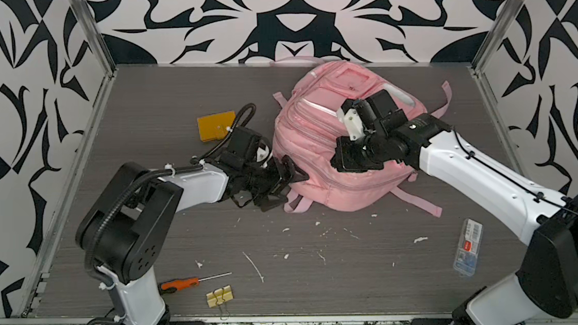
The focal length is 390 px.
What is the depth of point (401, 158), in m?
0.608
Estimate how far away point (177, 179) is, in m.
0.564
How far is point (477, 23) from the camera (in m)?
1.169
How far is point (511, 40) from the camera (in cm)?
114.6
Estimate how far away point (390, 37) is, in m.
1.219
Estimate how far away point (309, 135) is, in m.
0.880
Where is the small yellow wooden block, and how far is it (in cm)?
(216, 297), 78.6 cm
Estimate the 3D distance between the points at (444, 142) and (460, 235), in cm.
42.5
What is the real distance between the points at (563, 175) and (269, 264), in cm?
72.1
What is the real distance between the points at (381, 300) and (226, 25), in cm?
82.9
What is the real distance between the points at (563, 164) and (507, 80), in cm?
29.4
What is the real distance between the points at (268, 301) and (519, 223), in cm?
52.4
